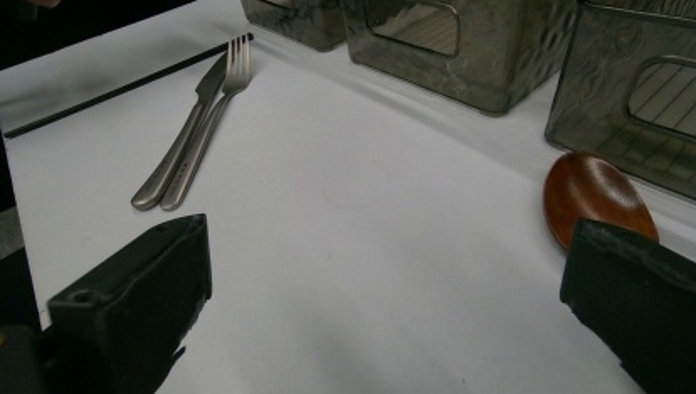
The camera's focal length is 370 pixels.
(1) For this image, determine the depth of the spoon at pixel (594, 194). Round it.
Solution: Approx. 0.16 m.
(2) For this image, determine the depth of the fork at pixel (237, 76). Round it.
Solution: Approx. 0.32 m.
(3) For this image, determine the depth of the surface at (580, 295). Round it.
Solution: Approx. 0.08 m.
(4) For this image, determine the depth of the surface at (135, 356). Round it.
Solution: Approx. 0.06 m.
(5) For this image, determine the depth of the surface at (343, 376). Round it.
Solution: Approx. 0.14 m.
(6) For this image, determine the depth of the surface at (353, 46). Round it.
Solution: Approx. 0.30 m.
